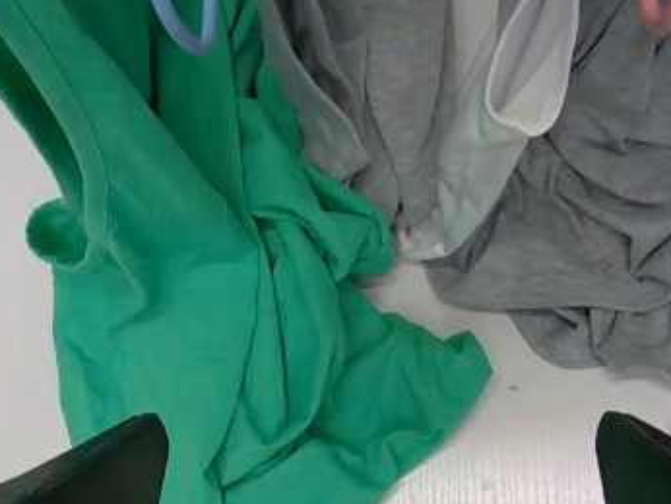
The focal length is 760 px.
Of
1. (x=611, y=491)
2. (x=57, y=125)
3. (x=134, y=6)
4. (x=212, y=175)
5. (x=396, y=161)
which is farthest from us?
(x=396, y=161)

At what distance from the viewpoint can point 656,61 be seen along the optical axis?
17.29 inches

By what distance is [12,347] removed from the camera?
20.02 inches

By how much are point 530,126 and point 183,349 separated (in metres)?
0.229

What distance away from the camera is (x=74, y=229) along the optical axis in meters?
0.415

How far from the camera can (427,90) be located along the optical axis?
453mm

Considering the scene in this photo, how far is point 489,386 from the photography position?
43.6cm

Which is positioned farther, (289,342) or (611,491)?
(289,342)

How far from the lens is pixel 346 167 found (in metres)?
0.419

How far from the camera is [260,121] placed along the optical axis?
0.415 m

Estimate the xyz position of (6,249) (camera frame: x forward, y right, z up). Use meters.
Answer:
(0.540, -0.226, 0.001)

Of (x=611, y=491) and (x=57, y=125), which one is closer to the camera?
(x=611, y=491)

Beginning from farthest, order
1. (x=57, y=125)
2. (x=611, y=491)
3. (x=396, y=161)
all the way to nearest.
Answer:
(x=396, y=161) → (x=57, y=125) → (x=611, y=491)

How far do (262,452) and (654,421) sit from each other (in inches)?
8.69

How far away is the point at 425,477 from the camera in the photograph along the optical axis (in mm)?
423

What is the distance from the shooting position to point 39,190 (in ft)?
1.812

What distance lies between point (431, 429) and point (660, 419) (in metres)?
0.131

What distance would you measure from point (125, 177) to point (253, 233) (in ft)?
0.296

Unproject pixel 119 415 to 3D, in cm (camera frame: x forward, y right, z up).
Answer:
(43.8, -12.5, -9.5)

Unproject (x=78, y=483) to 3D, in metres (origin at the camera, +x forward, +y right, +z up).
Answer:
(0.110, -0.038, -0.034)

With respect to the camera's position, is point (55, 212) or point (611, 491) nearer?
point (611, 491)

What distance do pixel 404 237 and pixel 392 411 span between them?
0.112 metres

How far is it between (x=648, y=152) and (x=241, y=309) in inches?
9.83
